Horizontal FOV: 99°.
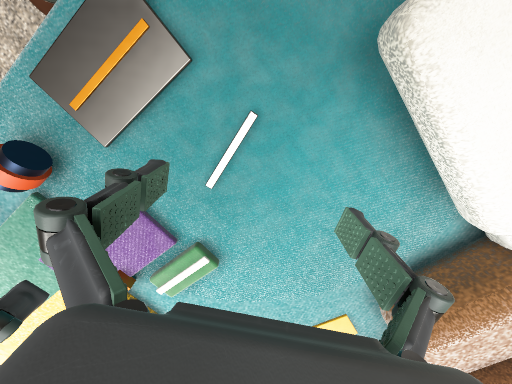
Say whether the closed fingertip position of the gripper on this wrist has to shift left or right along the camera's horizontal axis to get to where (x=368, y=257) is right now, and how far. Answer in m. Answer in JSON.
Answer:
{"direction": "right", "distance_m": 0.068}

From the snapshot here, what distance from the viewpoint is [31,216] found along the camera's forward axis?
0.473 meters

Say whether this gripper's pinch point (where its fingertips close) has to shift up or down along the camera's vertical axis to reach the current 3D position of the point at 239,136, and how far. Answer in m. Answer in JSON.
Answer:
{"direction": "up", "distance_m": 0.112}

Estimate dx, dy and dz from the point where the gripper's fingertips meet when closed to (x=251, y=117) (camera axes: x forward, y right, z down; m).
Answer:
(0.233, -0.009, -0.144)

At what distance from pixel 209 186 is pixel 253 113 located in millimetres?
173

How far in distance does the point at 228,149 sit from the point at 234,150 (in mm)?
12

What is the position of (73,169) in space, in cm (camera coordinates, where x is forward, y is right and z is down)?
(45.2, -38.0, -4.7)

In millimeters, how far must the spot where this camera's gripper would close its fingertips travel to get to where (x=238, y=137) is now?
273

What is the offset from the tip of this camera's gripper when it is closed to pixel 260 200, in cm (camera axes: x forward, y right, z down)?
(31.0, 0.9, 1.3)

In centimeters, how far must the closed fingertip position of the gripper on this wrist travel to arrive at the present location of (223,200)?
31.8

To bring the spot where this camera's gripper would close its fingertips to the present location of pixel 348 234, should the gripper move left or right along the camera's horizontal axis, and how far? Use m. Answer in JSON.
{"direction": "right", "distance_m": 0.067}

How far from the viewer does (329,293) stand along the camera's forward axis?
592 millimetres

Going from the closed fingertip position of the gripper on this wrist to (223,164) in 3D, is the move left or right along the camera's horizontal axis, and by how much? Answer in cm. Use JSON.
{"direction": "left", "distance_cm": 6.7}

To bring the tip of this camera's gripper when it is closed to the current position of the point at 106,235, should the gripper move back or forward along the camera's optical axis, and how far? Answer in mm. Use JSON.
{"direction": "back", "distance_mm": 71}

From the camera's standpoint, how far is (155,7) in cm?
34.5

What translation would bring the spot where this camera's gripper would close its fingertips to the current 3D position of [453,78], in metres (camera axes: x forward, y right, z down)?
(0.074, 0.221, -0.133)

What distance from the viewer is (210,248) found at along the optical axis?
1.746 ft

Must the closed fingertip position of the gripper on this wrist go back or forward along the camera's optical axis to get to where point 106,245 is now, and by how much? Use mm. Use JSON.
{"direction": "back", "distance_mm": 69}

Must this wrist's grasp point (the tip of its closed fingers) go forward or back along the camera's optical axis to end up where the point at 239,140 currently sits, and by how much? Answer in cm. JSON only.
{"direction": "forward", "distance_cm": 24.9}
